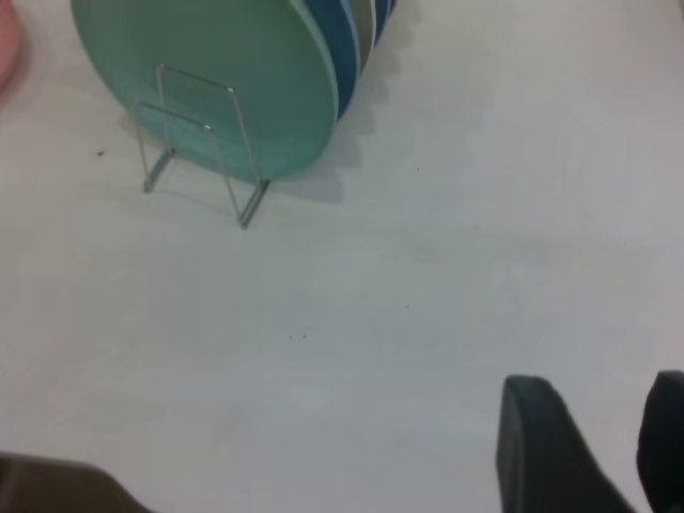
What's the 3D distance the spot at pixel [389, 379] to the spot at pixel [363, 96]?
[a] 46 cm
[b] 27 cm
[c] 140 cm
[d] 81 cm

b

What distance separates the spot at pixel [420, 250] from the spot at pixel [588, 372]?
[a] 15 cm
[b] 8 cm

a

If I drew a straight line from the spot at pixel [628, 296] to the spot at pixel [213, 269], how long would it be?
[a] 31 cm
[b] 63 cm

a

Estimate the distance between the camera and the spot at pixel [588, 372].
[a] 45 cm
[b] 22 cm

a

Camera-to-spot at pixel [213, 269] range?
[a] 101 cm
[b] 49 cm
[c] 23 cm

b

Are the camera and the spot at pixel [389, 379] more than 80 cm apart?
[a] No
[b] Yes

a

